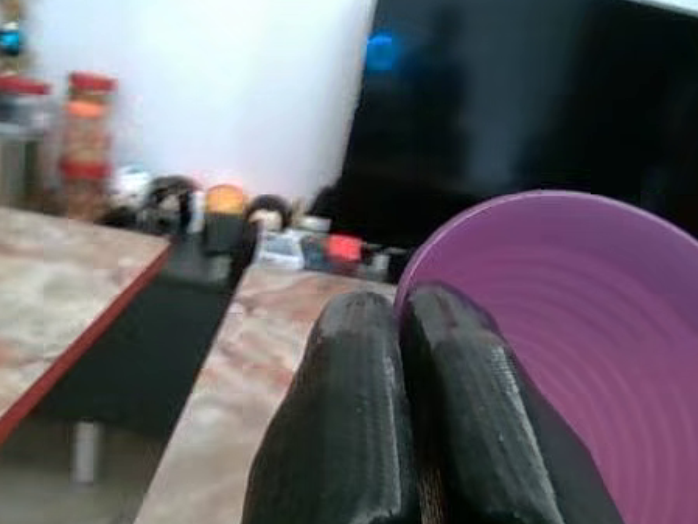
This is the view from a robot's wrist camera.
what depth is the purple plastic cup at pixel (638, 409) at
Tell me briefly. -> Looks like 13 centimetres.
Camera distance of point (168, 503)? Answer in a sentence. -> That's 33 centimetres.
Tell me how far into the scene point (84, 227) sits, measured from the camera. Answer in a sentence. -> That's 81 centimetres.
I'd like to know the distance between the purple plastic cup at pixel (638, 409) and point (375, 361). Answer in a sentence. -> It comes to 9 centimetres.
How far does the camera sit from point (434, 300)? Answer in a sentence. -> Its depth is about 9 centimetres.
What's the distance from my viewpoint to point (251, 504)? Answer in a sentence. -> It's about 6 centimetres away.
